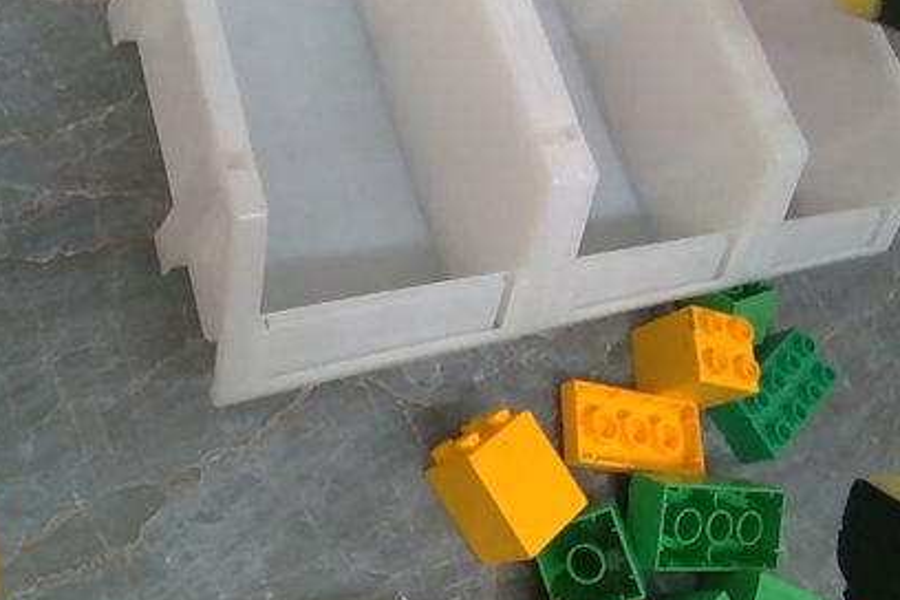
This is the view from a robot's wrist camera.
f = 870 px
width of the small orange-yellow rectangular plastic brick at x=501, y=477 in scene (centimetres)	4
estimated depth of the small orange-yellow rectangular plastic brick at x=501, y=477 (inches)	11
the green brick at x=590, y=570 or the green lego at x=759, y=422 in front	green brick
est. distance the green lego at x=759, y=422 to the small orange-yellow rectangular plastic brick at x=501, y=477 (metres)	0.14
